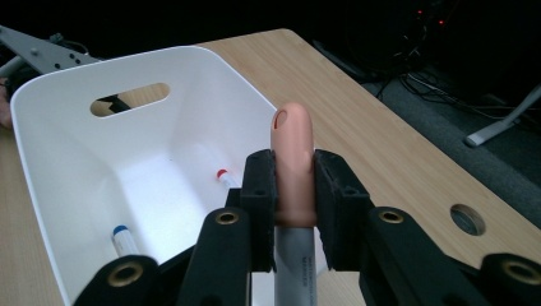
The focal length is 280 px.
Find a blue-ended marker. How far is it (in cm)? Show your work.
Pixel: (124, 239)
Opposite edges: (114, 246), (132, 238)
Span in pixels = √((132 − 114)² + (246 − 238)²) = 20 px
True span ≈ 1.9 cm
Depth = focal length × true span / span in pixels = 280 × 1.9 / 20 = 26.6 cm
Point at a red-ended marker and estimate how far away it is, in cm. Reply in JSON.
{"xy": [223, 176], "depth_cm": 34.3}
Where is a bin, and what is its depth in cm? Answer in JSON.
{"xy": [56, 147], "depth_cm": 25.5}
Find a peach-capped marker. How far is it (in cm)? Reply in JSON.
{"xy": [292, 130], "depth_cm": 10.2}
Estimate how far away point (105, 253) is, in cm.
27.0
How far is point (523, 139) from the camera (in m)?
1.597
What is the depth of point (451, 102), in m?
1.722
